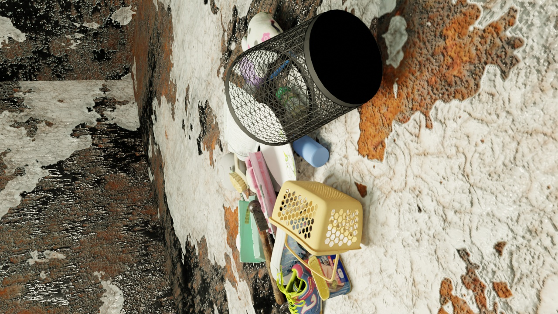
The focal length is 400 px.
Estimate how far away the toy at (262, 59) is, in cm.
102.5
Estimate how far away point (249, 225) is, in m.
1.139
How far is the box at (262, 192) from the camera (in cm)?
108.1
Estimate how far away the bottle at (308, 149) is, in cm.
91.9
